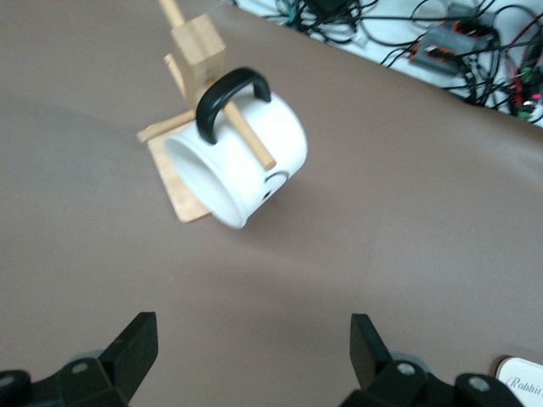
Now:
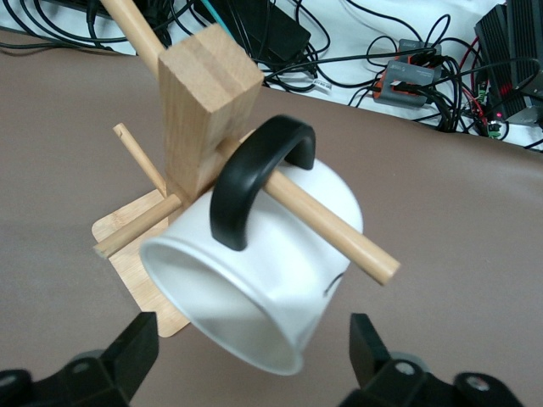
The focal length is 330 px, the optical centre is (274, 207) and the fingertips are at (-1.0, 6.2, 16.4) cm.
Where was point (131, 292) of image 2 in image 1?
[166, 184]
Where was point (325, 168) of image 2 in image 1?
[282, 105]
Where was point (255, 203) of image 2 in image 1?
[219, 118]
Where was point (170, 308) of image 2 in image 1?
[191, 200]
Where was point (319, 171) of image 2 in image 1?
[274, 106]
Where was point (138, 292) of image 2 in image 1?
[171, 185]
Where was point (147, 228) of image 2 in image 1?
[170, 129]
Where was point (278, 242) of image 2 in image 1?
[233, 144]
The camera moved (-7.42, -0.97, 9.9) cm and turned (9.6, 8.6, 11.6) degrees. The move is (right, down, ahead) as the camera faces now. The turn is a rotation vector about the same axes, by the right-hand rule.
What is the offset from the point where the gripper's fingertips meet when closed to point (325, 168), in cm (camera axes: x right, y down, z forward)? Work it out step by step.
Match in image 1: (282, 105)
Lens distortion: small
With the camera's turn undone = (282, 105) rotated by (-9.6, -8.6, -11.6) degrees = (218, 167)
Shift in x = 218 - 325 = -107 px
Pixels from centre = 218 - 274 = -56 px
Depth = (focal length * move right - pixels from centre * move ahead) / shift = (330 * (-7.42) - (-56) * 9.9) / (-107) = (-2448.6 - (-554.4)) / (-107) = -1894.2 / (-107) = 17.7 cm
Right of the camera = (x - centre x) * depth / focal length = (325 - 274) * 17.7 / 330 = 2.7 cm
Down from the camera = (y - centre y) * depth / focal length = (168 - 207) * 17.7 / 330 = -2.1 cm
From the fingertips = (right, down, depth) - fingertips = (2.7, -2.1, 17.7) - (-1.0, 6.2, 16.4) = (3.7, -8.3, 1.3) cm
If I closed now, would that point be between the fingertips? no
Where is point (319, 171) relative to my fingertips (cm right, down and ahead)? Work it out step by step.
Match in image 1: (274, 106)
Lens distortion: small
With the camera's turn undone = (274, 106) rotated by (-9.6, -8.6, -11.6) degrees = (211, 170)
Shift in x = 211 - 319 = -108 px
Pixels from centre = 211 - 274 = -63 px
Depth = (focal length * move right - pixels from centre * move ahead) / shift = (330 * (-7.42) - (-63) * 9.9) / (-108) = (-2448.6 - (-623.7)) / (-108) = -1824.9 / (-108) = 16.9 cm
Right of the camera = (x - centre x) * depth / focal length = (319 - 274) * 16.9 / 330 = 2.3 cm
Down from the camera = (y - centre y) * depth / focal length = (171 - 207) * 16.9 / 330 = -1.8 cm
From the fingertips = (right, down, depth) - fingertips = (2.3, -1.8, 16.9) - (-1.0, 6.2, 16.4) = (3.3, -8.0, 0.5) cm
If I closed now, would that point be between the fingertips? no
